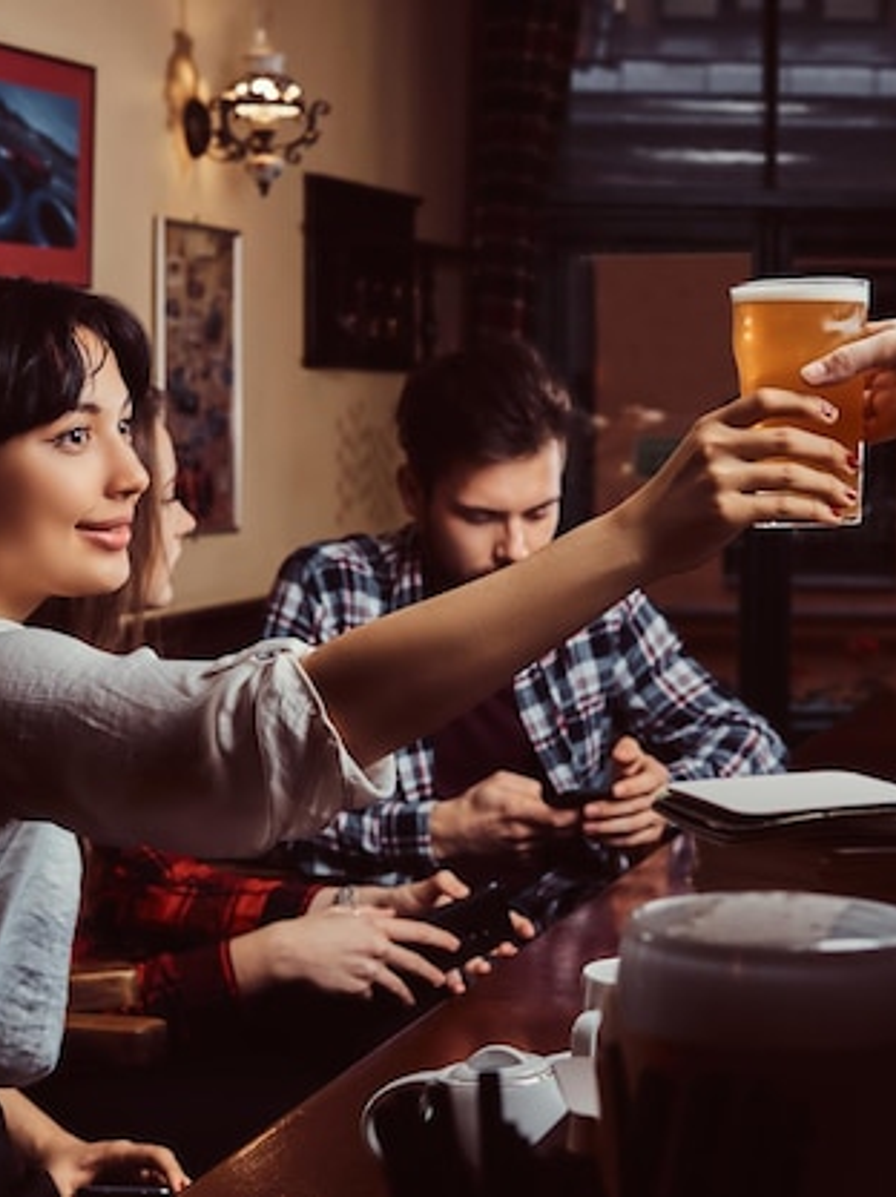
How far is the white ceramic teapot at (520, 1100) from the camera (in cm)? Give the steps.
Edges: (361, 1127), (564, 1054)
Real span: about 12.5 cm
Apparent span = sqrt((564 - 361)^2 + (1127 - 1054)^2) = 216 px
Focal length: about 2350 px
Depth = focal length * real span / apparent span = 2350 * 12.5 / 216 = 136.0 cm
